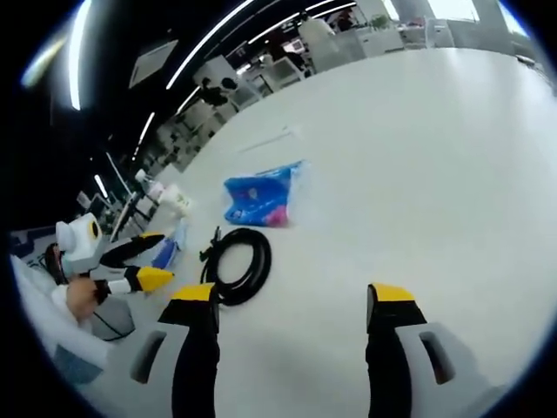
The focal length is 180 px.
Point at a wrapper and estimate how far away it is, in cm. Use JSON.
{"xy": [170, 248], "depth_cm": 34.5}
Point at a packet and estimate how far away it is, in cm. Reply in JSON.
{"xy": [262, 196], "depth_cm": 26.9}
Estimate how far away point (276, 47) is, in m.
2.184
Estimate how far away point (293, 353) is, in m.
0.118
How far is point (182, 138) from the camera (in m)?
4.327
